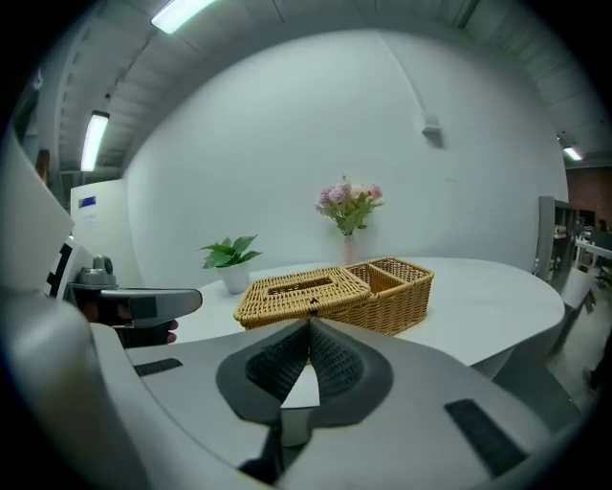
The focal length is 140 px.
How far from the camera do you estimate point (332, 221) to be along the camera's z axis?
0.63 m

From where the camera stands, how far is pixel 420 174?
496 mm

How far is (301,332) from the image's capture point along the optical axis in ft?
0.32

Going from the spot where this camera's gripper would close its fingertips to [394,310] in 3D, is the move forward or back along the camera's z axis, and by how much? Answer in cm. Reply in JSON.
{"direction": "forward", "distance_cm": 8.0}

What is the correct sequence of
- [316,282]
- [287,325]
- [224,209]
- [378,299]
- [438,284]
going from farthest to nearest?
[224,209] > [438,284] > [316,282] > [378,299] > [287,325]

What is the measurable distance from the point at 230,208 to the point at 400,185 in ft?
2.77

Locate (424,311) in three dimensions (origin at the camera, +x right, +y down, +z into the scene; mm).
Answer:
(210, 116, 206)

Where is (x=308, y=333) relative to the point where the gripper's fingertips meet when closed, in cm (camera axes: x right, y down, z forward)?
(0.8, 1.4, -0.3)

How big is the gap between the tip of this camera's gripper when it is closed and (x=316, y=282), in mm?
134

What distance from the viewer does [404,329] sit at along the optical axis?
0.20m

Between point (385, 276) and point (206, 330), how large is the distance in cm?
40.4

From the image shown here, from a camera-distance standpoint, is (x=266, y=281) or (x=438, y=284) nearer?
(x=266, y=281)

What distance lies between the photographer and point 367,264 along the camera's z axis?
0.30 m

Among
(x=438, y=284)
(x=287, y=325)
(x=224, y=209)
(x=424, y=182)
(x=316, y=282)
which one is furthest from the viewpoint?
(x=224, y=209)

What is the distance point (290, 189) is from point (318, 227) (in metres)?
0.22

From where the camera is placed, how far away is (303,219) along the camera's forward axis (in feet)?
2.15

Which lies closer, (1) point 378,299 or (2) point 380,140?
(1) point 378,299

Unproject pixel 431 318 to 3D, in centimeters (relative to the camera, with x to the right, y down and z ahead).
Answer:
(24.0, 13.7, 21.2)

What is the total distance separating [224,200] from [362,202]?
72.3 cm

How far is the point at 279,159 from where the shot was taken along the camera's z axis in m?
0.62

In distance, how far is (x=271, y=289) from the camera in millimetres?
227

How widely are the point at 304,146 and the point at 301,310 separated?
26.74 inches

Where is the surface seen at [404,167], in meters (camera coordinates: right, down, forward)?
(0.414, -0.342, 0.508)

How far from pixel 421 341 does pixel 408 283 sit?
0.11m

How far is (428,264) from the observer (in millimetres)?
448

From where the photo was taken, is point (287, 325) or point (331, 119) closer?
point (287, 325)

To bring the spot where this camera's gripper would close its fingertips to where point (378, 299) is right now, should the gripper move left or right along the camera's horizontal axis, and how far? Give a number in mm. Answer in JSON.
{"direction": "right", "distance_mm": 101}
